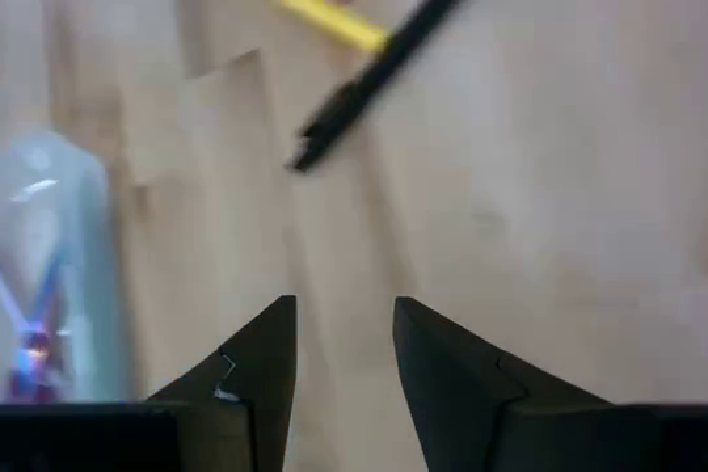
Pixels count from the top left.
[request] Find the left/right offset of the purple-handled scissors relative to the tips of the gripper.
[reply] 153 mm to the left
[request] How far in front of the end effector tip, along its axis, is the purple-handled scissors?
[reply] 87 mm
